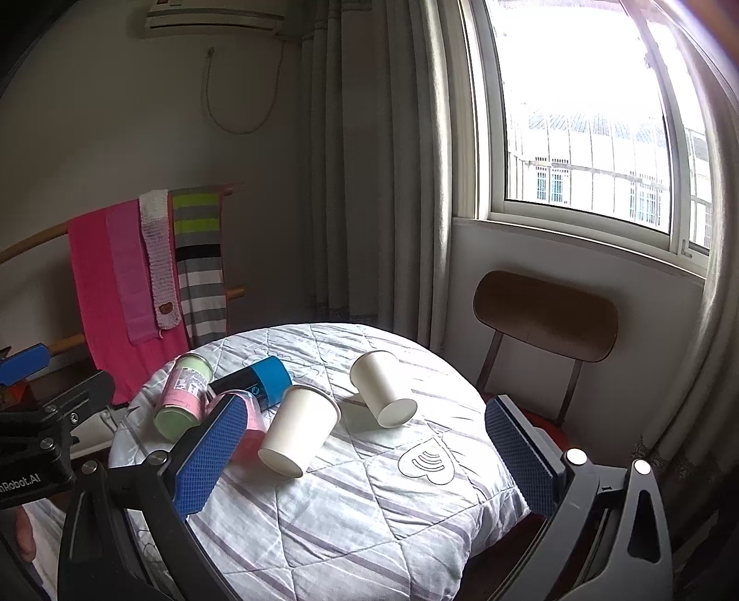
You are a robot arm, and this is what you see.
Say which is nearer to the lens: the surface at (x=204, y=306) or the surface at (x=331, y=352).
Going with the surface at (x=331, y=352).
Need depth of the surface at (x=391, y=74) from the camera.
The depth is 75.4 cm.
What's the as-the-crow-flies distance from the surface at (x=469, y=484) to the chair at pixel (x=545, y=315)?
They're about 59.0 cm apart.
